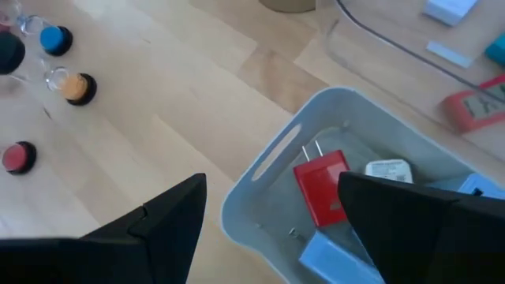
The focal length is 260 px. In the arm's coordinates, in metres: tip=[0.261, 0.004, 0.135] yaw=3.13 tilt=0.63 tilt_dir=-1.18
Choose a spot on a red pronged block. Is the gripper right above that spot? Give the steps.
Red pronged block: at (323, 188)
Where the gripper would land: (301, 191)
Offset right in the picture ≈ 0.018 m
Offset up in the picture ≈ 0.003 m
Picture right, in the arm's axes = (cos(yaw), sin(yaw)) = (cos(3.13), sin(3.13)) = (-1.000, 0.012)
Picture up, in the arm's axes = (-sin(yaw), cos(yaw)) = (-0.012, -1.000)
Move = offset right × picture right + offset up × picture up = 0.018 × (-1.000, 0.012) + 0.003 × (-0.012, -1.000) = (-0.018, -0.003) m
Target = tip + move = (0.261, 0.004) + (-0.018, -0.003) = (0.243, 0.001) m
Distance to move = √((-0.018)² + (-0.003)²) = 0.018 m
Lined up (within 0.02 m)? 0.018 < 0.02, so yes
